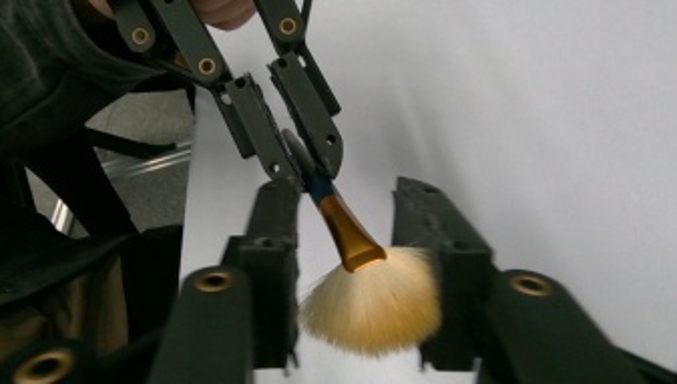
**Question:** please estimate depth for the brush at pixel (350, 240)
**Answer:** 3.4 inches from the camera.

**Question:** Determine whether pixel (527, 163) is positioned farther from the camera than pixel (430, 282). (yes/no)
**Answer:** yes

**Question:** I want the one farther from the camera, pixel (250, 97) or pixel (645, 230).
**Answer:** It would be pixel (645, 230).

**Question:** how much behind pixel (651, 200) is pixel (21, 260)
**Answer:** It's 5.5 inches deeper.

